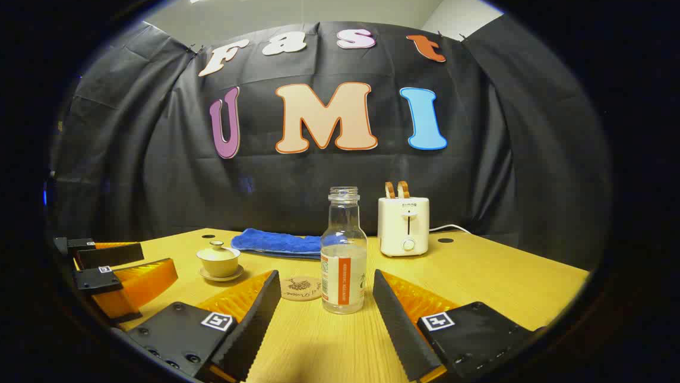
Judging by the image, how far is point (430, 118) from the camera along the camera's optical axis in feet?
2.00

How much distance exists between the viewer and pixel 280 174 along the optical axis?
2.199ft

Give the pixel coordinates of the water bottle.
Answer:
[343,253]

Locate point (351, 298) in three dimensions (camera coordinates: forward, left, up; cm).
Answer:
(22.1, -1.8, -16.6)

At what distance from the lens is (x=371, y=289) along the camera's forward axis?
0.30 m

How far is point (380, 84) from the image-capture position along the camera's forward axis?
0.61 m

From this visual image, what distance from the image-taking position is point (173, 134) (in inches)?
25.06

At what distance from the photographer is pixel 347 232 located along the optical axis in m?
0.22

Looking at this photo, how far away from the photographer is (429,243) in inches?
21.53

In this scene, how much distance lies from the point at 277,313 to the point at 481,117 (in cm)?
96.8

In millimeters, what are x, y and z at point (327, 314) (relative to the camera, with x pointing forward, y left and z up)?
(225, 15, -206)

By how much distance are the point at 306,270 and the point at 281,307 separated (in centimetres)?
15.2

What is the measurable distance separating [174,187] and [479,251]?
115.5 cm

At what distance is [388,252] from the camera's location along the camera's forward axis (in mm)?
461

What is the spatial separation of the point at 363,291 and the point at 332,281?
53 millimetres
